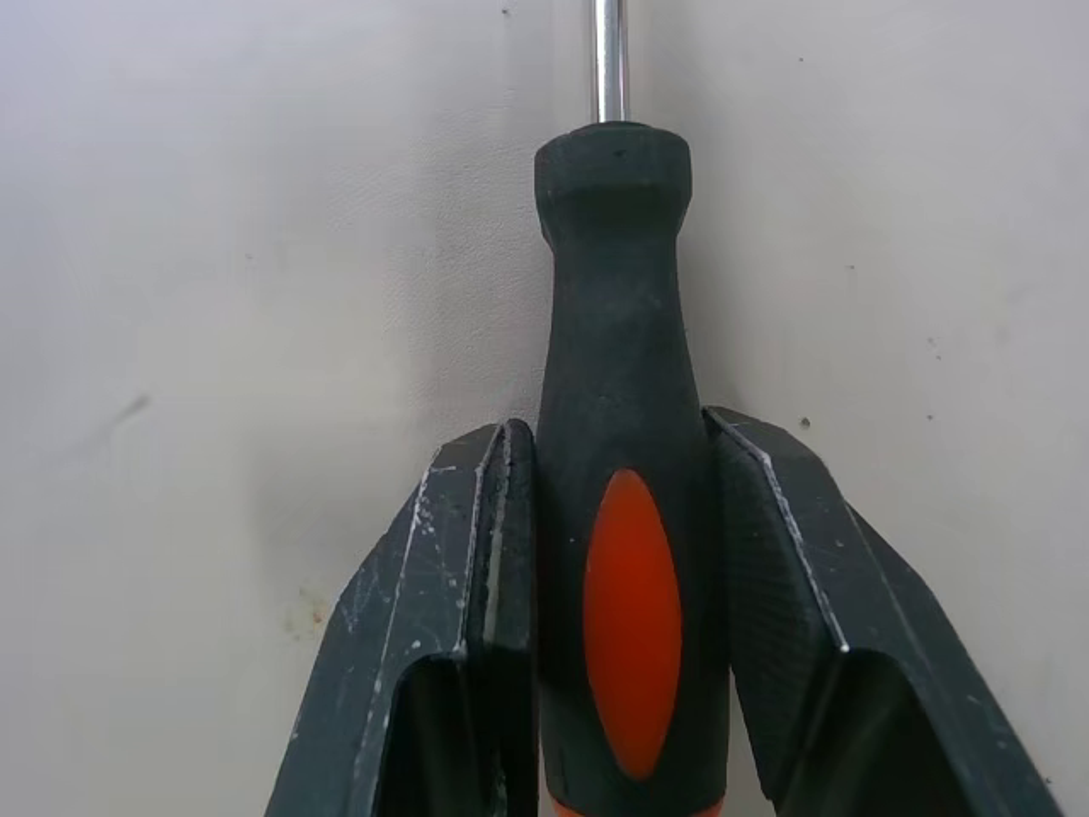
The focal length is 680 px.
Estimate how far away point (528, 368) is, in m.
0.10
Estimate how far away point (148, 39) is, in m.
0.10
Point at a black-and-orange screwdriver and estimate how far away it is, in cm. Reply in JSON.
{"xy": [621, 509], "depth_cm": 7.7}
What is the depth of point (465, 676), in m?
0.06
